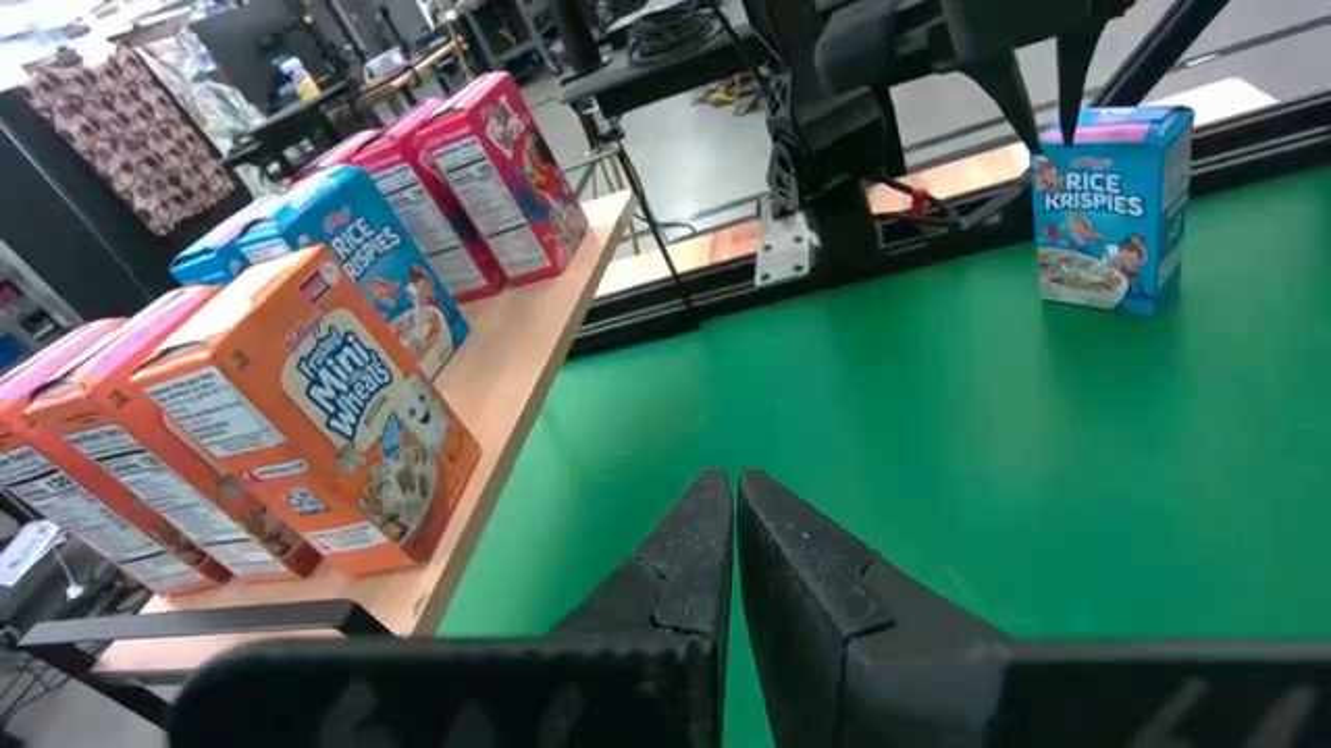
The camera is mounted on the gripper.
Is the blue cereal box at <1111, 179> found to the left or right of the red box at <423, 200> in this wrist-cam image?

right

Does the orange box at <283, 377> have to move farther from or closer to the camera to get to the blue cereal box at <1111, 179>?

farther

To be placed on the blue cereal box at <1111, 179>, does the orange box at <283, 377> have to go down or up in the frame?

up

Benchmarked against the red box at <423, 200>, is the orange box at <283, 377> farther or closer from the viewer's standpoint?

closer

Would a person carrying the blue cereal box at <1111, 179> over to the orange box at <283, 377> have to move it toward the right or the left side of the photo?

left

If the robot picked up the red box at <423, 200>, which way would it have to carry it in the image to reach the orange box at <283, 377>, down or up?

down

